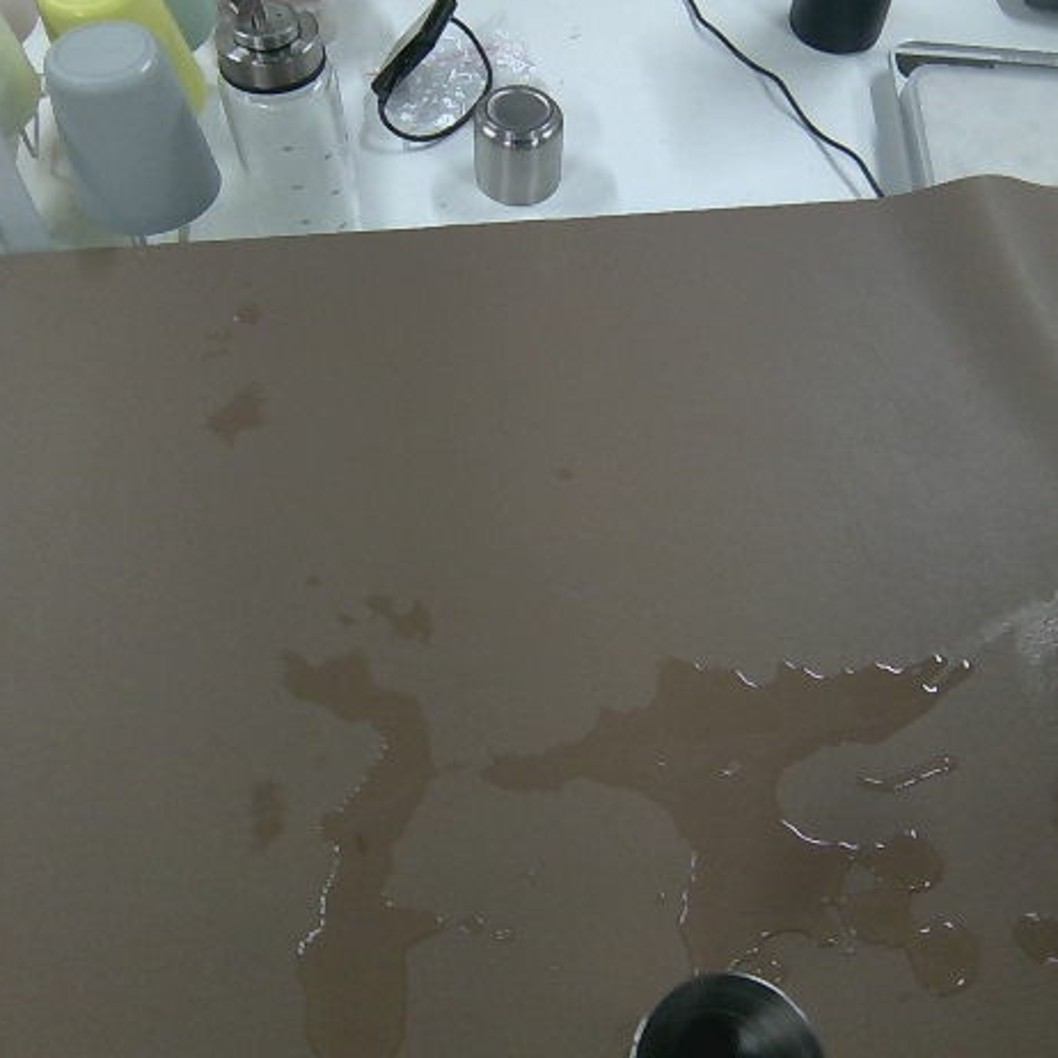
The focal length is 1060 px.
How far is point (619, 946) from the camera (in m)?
0.374
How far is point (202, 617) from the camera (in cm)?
43.0
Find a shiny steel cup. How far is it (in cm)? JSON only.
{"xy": [520, 120], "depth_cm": 65.7}
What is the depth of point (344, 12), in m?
0.786
